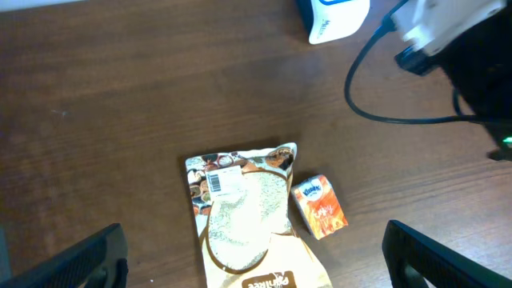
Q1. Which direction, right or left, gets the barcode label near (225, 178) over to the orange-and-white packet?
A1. Right

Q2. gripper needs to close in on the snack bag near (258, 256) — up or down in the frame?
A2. Down

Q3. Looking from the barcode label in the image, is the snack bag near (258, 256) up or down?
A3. Down

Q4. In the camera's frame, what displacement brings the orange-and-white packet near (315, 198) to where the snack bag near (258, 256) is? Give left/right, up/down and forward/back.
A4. Left 7.6 centimeters; down 7.4 centimeters; back 0.9 centimeters

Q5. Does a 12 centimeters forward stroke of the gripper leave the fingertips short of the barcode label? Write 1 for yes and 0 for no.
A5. 1

